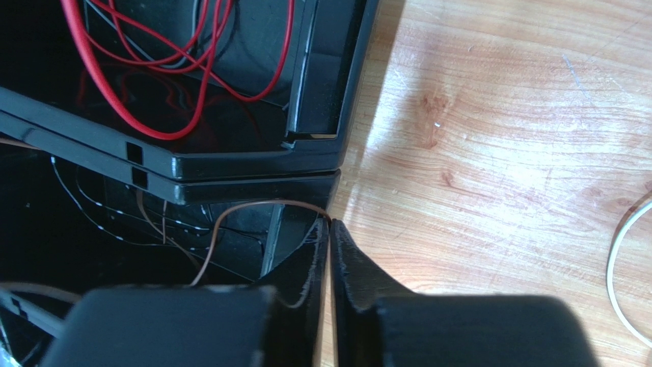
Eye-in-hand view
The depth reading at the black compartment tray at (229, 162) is 0.111 meters.
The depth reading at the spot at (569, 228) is 0.149 meters.
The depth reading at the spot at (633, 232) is 0.141 meters.
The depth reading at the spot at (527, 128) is 0.139 meters.
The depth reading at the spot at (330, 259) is 0.101 meters.
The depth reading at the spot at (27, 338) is 0.218 meters.
